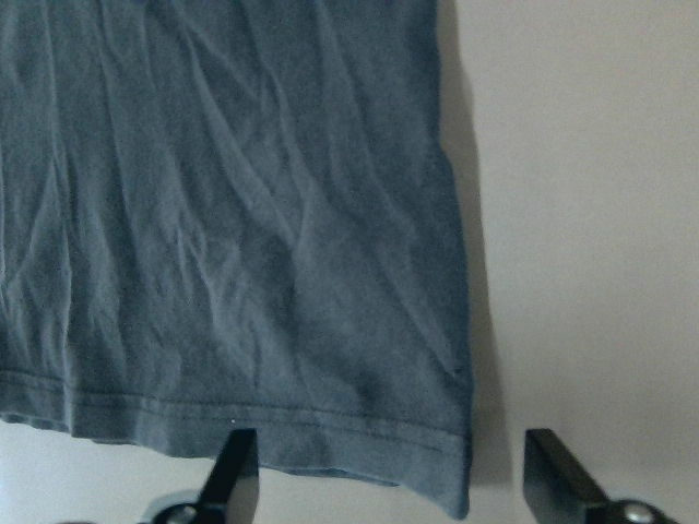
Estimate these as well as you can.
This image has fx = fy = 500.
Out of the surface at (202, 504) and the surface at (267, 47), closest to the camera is the surface at (202, 504).
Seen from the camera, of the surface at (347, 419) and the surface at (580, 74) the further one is the surface at (347, 419).
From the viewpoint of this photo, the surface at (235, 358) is 183 mm away.
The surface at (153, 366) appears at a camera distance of 196 mm.
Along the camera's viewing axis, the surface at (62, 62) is 197 mm out.
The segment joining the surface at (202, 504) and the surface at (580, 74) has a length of 138 mm.
